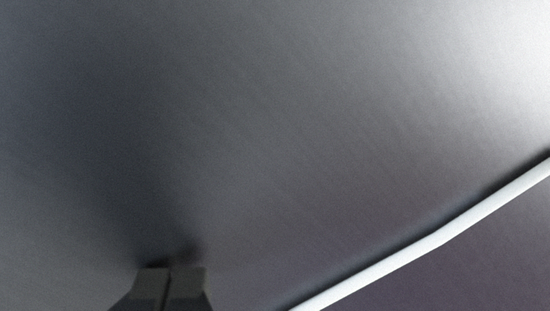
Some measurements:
Is the spot at (540, 115) left or right of the gripper, and by how much?
1. right by 7.8 centimeters
2. left by 7.8 centimeters
1
Robot self-check: advance 6 centimeters in gripper direction; still short of the spot at (540, 115)?
1. Yes
2. No
2
How far does the hand need to go straight ahead to be even with the spot at (426, 156), in cm?
1.6 centimeters
Determine whether the gripper is lined up with the spot at (426, 156) to a tolerance of 2.8 centimeters.
1. No
2. Yes
1
What's the sideways correction so the jaws line up with the spot at (514, 231)?
1. right by 8.4 centimeters
2. left by 8.4 centimeters
1
From the camera, how far is the spot at (514, 231)?
1. 5.1 centimeters
2. 12.2 centimeters
3. 3.3 centimeters
4. 7.9 centimeters
2
